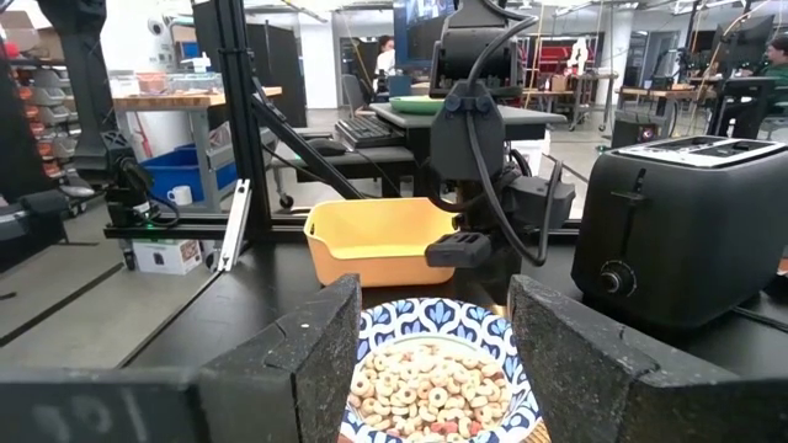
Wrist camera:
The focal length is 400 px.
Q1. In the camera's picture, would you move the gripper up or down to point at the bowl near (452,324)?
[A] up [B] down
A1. [B] down

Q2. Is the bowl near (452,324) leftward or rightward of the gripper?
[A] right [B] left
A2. [A] right

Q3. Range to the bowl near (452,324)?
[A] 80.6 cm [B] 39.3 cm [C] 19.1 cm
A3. [B] 39.3 cm

